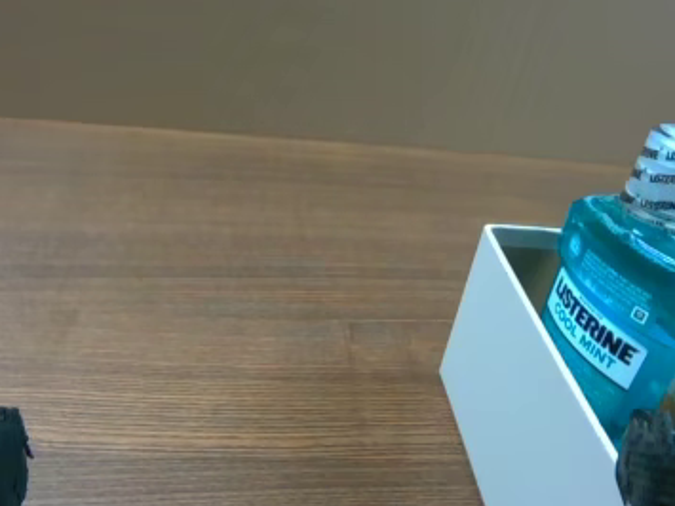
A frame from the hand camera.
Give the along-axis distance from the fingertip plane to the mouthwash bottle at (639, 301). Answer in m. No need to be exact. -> 0.13 m.
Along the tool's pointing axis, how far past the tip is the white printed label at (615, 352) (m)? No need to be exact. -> 0.14 m.
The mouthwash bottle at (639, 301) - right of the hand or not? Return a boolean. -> True
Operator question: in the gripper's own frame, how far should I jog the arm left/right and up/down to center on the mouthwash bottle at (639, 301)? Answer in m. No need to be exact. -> 0.12 m to the right, 0.06 m down.
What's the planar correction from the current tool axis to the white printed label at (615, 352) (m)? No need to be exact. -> 0.12 m to the right, 0.09 m down.
